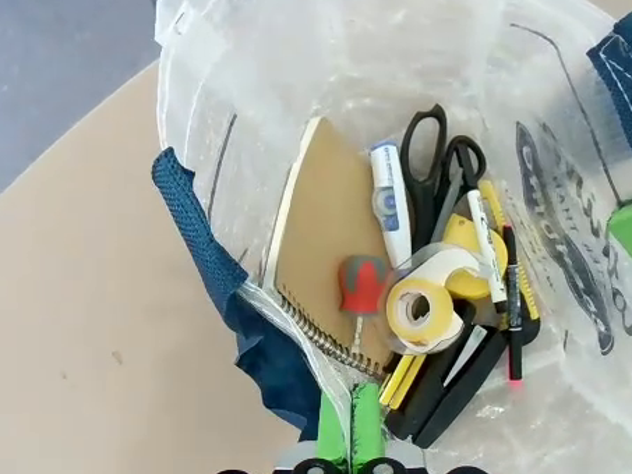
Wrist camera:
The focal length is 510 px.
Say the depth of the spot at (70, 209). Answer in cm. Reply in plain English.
Close to 40.9 cm.
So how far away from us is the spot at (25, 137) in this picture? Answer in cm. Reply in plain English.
Its depth is about 129.0 cm.
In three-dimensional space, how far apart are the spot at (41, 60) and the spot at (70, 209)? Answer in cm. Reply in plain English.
Roughly 120.0 cm in a straight line.
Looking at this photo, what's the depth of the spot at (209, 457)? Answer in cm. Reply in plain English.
39.6 cm or so.
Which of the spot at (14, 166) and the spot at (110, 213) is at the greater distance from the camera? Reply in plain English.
The spot at (14, 166) lies farther out.
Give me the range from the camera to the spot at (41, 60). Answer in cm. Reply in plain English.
Close to 130.5 cm.
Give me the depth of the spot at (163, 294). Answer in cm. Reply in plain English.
40.5 cm or so.
